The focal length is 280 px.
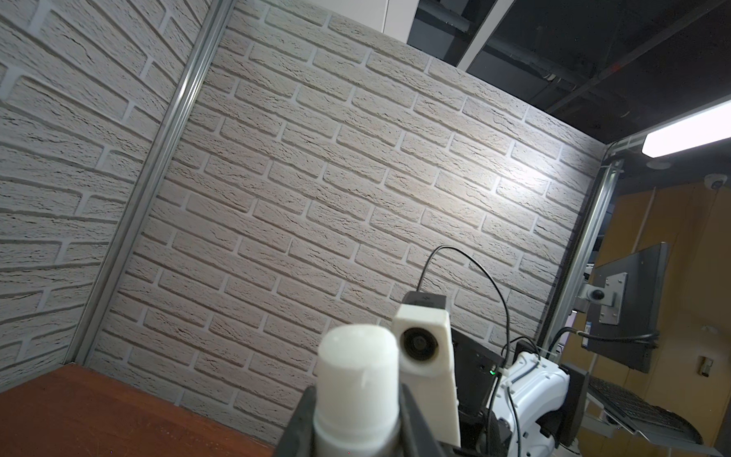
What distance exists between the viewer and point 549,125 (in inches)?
28.50

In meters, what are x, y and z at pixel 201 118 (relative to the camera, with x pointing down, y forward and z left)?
(-0.246, 0.666, 0.396)

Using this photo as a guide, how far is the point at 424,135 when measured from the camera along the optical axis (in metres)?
0.691

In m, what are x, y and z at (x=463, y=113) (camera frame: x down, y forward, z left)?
(-0.264, 0.700, -0.240)

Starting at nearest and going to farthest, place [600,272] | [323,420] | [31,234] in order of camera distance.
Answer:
[323,420]
[31,234]
[600,272]

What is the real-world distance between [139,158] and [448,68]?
0.747 metres

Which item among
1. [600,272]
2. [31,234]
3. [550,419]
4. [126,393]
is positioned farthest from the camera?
[600,272]

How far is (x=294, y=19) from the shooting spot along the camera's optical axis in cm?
68.6

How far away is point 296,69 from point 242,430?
0.821m

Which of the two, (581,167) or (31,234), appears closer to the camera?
(31,234)

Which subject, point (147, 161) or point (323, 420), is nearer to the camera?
point (323, 420)

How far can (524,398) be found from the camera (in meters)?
0.347

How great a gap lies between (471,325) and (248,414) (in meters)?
0.579

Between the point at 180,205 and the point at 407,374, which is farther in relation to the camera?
the point at 180,205

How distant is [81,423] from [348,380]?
69.3 cm

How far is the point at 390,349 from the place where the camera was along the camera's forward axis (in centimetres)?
7.6

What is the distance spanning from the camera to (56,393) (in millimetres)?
492

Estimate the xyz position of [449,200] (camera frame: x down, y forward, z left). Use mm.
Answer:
(-63, 693, -205)

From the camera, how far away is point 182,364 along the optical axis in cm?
63.8

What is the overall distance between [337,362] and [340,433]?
0.016 meters

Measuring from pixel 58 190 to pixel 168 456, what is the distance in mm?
480

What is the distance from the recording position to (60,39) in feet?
1.314

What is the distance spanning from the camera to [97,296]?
608mm
